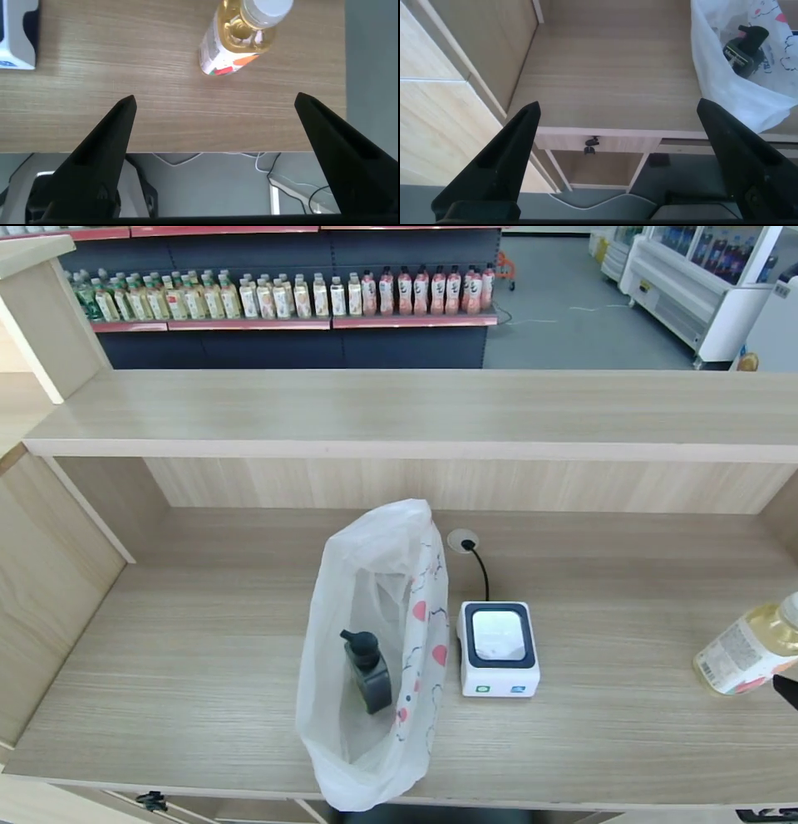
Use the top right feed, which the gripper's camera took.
Please report the distance between the lens and the bag at <739, 81>.
A: 28.8 cm
B: 5.9 cm
C: 17.0 cm
D: 10.0 cm
A
How far off is point <730, 38> from whoever took this picture?
A: 146.5 cm
B: 48.4 cm
C: 70.0 cm
D: 101.3 cm
B
Point <745, 86> closer than point <696, 72>?
A: Yes
B: No
A
